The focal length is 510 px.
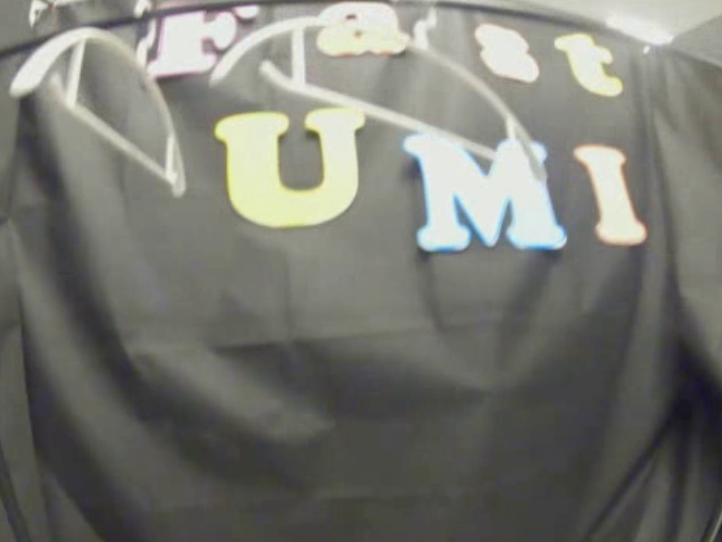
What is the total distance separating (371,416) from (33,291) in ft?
2.544

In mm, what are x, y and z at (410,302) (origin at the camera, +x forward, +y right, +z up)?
(988, 100, -68)

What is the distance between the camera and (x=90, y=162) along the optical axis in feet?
2.869

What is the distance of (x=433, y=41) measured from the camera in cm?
104.7

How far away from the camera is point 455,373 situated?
97.7 cm

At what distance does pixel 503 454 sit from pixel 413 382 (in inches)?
11.12

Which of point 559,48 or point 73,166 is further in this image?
point 559,48

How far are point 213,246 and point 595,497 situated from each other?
114.2 centimetres

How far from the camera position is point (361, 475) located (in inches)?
37.58

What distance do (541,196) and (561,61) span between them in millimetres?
443

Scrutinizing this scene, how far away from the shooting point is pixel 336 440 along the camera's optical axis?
959 mm

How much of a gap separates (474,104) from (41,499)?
1.424 meters

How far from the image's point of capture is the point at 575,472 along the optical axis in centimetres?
104.1

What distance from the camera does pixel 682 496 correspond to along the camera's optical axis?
3.340ft

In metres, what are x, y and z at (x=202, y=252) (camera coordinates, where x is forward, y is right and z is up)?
(0.939, -0.306, 0.049)

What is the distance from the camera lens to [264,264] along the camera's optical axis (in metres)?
0.949

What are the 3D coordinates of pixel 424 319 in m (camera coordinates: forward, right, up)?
(0.988, 0.128, -0.107)

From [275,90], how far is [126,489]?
102.9 cm

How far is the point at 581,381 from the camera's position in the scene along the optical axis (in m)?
1.013
